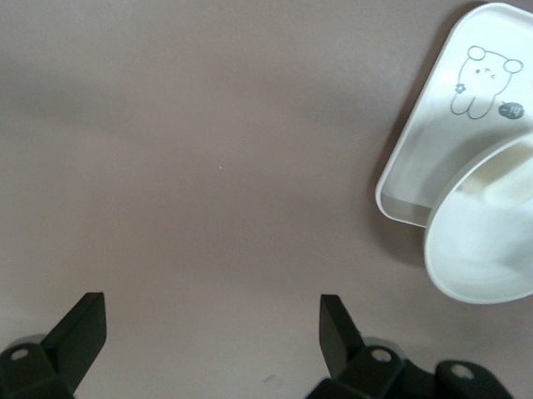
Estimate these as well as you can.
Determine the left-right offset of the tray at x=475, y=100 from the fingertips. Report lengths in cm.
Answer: right 24.7
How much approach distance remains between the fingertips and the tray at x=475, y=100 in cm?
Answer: 20.4
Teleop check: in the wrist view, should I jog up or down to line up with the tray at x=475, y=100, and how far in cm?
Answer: up 12.1
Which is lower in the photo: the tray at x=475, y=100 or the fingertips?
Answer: the fingertips
